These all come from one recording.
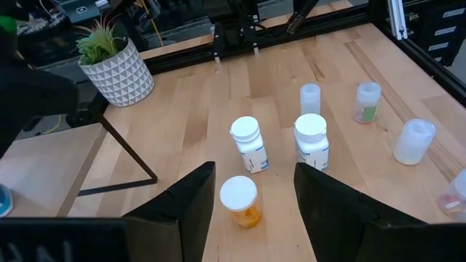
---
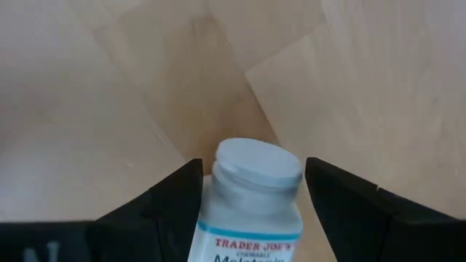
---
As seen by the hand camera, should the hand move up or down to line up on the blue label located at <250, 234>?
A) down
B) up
A) down
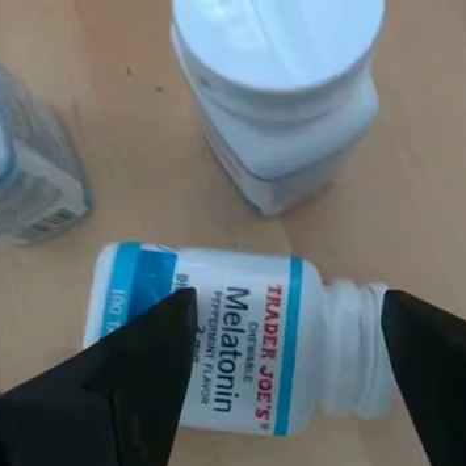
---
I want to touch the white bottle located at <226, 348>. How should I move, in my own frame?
0.017 m to the left, 0.007 m down, 0.006 m back
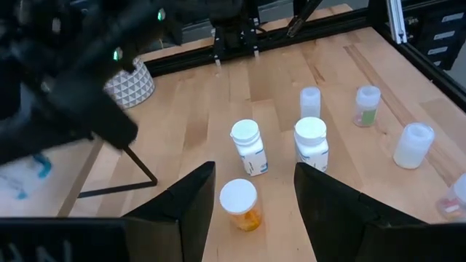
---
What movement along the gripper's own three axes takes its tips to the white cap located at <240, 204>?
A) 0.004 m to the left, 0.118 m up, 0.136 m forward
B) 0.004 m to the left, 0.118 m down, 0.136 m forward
B) 0.004 m to the left, 0.118 m down, 0.136 m forward
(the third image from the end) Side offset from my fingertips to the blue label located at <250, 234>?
0.003 m to the left
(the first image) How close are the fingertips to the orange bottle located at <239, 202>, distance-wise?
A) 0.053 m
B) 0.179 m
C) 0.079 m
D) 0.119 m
B) 0.179 m
